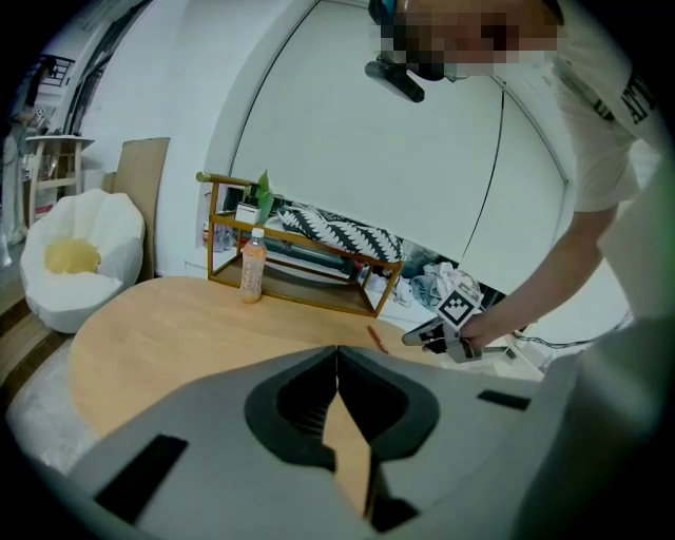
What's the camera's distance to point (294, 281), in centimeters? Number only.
74.5
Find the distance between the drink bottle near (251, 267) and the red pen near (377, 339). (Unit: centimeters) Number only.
44.0
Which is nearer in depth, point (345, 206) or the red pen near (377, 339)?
red pen near (377, 339)
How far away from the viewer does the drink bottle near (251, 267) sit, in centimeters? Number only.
40.2
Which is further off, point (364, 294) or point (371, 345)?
point (364, 294)
